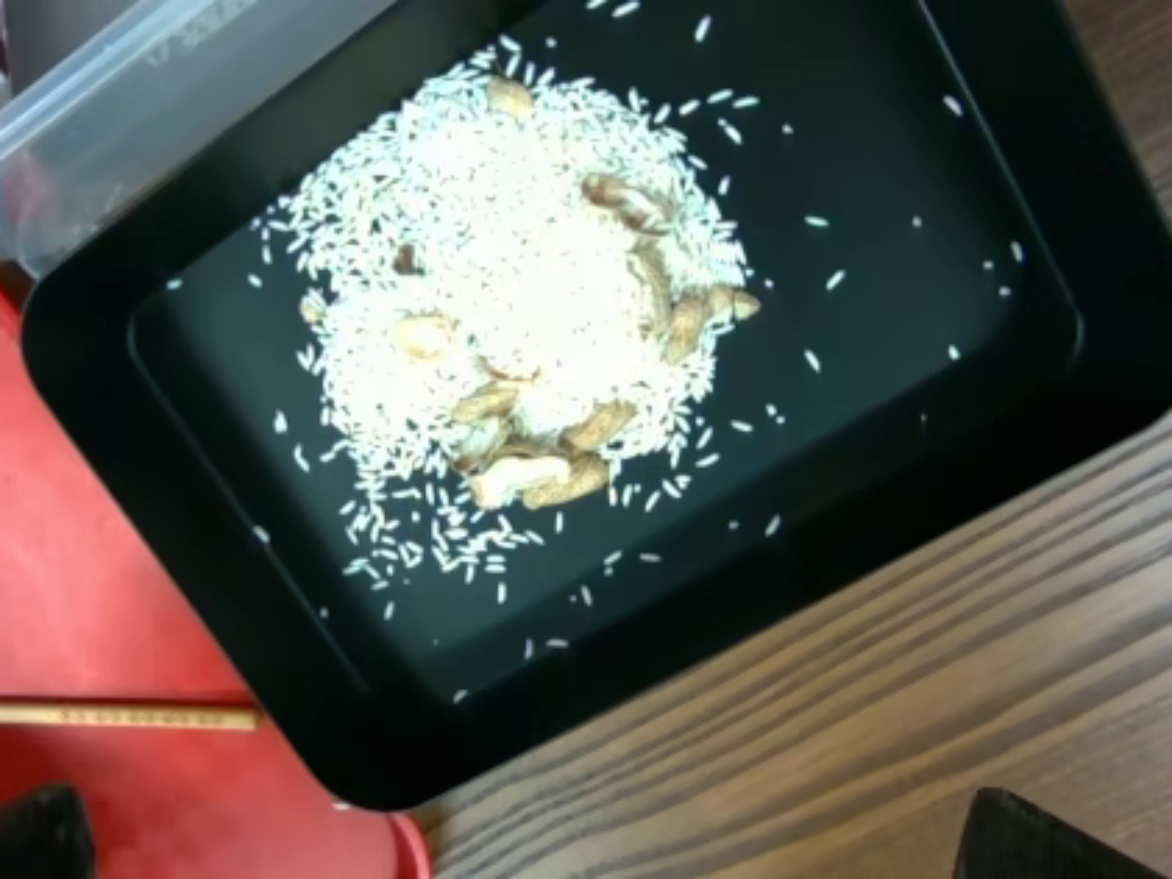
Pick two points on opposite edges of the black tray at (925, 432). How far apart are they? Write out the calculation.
Actual size ≈ 27.2 cm
Edge pixels: (150, 542), (1079, 54)
Size in the image = sqrt((1079 - 150)^2 + (542 - 54)^2) = 1049 px
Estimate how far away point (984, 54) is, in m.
0.230
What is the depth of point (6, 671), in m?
0.322
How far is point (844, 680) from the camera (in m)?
0.289
